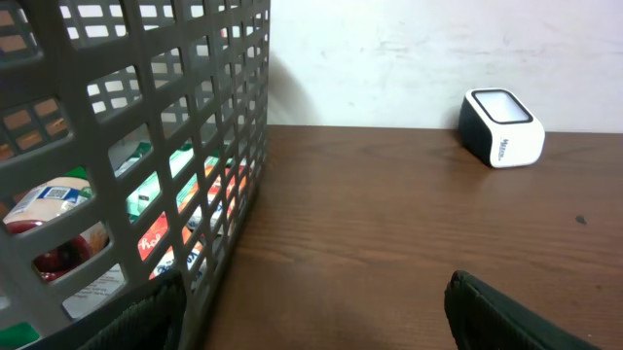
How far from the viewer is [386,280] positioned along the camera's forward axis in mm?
301

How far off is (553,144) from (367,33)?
1.239 ft

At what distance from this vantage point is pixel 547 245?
33.8 cm

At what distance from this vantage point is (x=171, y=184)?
0.17m

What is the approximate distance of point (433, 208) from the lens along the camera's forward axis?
39.5 centimetres

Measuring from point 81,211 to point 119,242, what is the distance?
2.5 centimetres

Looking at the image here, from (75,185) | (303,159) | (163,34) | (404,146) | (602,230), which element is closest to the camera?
(163,34)

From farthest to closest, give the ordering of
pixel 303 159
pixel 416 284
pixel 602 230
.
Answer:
1. pixel 303 159
2. pixel 602 230
3. pixel 416 284

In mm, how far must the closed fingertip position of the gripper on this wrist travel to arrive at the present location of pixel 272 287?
215

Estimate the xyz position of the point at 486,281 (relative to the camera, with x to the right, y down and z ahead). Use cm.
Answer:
(16.5, 10.1, 29.9)

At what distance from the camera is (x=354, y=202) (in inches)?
15.96

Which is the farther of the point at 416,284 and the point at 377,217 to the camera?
the point at 377,217

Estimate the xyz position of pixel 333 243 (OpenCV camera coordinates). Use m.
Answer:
(0.022, 0.074, 0.343)

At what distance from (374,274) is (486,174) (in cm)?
26.8

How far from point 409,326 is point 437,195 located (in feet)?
0.67

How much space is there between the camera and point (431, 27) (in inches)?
20.23

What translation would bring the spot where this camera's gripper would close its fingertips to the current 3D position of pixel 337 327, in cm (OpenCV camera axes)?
(2.1, 9.2, 16.5)

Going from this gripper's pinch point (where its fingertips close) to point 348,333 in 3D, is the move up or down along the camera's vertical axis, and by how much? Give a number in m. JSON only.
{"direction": "down", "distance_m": 0.095}

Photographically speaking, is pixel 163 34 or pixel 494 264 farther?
pixel 494 264

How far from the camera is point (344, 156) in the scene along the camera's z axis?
0.51 metres

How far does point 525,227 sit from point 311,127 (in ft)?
1.24

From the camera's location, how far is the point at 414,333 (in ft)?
0.84

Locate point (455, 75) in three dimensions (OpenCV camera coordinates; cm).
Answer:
(24.7, -17.5, 55.0)

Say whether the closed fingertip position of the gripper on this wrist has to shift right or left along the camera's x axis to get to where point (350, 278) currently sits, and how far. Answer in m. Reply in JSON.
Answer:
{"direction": "right", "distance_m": 0.037}

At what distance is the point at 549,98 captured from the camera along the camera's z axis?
563 millimetres

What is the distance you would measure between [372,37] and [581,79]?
1.222ft

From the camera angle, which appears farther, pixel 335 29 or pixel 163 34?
pixel 335 29
